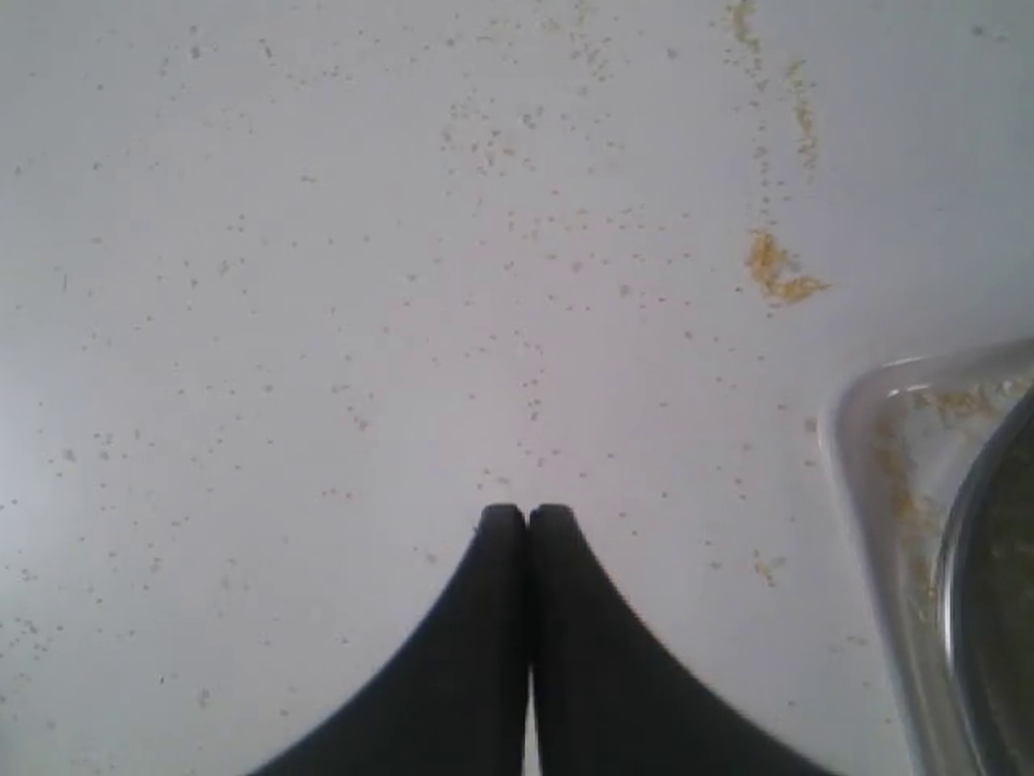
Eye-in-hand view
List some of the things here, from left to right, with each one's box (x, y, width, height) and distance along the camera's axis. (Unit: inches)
1. clear plastic tray: [819, 340, 215, 436]; 11.1 in
2. dark round bowl: [939, 391, 95, 385]; 10.2 in

